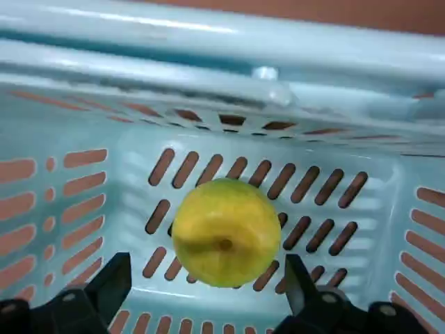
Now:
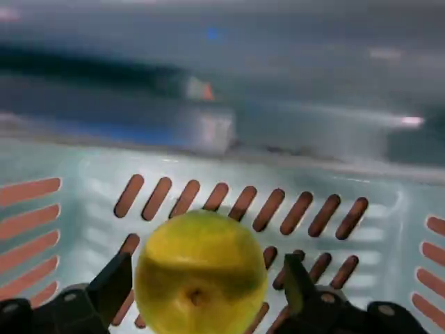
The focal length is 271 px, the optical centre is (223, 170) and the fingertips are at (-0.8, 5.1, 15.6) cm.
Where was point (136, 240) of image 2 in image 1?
[167, 205]
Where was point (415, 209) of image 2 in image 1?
[407, 182]
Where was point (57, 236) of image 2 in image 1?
[103, 198]
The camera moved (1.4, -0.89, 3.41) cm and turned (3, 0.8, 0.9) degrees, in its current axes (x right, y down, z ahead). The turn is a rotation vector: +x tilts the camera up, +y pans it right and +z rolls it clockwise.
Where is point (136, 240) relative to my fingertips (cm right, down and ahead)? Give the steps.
Match in image 1: (167, 205)
Lens distortion: small
Corrected for the turn = (167, 205) rotated by (-3, -0.8, -0.9) degrees = (163, 221)
Shift in x = 163 - 136 = 27 px
Pixels from centre = 163 - 223 = -60 px
Depth = (focal length * move right - pixels from centre * move ahead) / shift = (271 * 1.4 - (-60) * 3.41) / 27 = (379.4 - (-204.6)) / 27 = 584 / 27 = 21.6 cm
Right of the camera = (x - centre x) * depth / focal length = (136 - 223) * 21.6 / 271 = -6.9 cm
Down from the camera = (y - centre y) * depth / focal length = (240 - 170) * 21.6 / 271 = 5.6 cm
From the fingertips = (right, down, depth) - fingertips = (-6.9, 5.6, 21.6) - (-0.8, 5.1, 15.6) = (-6.1, 0.5, 6.0) cm
Would the fingertips close on that exact spot? no
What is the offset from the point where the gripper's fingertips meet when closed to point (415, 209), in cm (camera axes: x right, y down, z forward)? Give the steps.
Match in image 1: (407, 182)
Lens distortion: small
Corrected for the turn = (407, 182) rotated by (-3, -0.8, -0.9) degrees = (402, 193)
Shift in y = 193 - 209 = -16 px
Pixels from centre = 193 - 170 = 23 px
Depth = (focal length * move down - pixels from centre * move ahead) / shift = (271 * (-0.89) - 23 * 3.41) / (-16) = (-241.19 - 78.43) / (-16) = -319.62 / (-16) = 20.0 cm
Right of the camera: about 14.4 cm
Down from the camera: about 2.8 cm
From the fingertips = (right, down, depth) - fingertips = (14.4, 2.8, 20.0) - (-0.8, 5.1, 15.6) = (15.2, -2.3, 4.4) cm
Would the fingertips close on that exact spot? no
